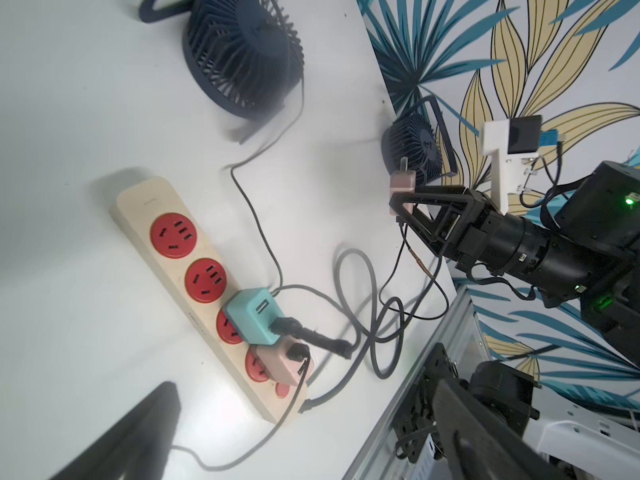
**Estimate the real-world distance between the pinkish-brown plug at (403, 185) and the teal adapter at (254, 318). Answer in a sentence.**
I get 21.5 centimetres.

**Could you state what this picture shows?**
The picture shows a white tabletop with a power strip, adapters, cables and dark blue fans, alongside a black robotic gripper holding a small pink adapter.

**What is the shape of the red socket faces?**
Round, like discs

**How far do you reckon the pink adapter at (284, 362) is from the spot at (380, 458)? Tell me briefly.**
approx 27.2 centimetres

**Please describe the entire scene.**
A cream power strip with red sockets lies on a white tabletop, with a teal adapter and a pink adapter plugged into it and several cables around it. Two dark blue fans are also visible, and a black robotic gripper on the right holds a pink adapter. Behind the table is a backdrop patterned with blue and yellow leaves.

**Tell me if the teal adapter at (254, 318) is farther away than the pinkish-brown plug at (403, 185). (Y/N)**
N

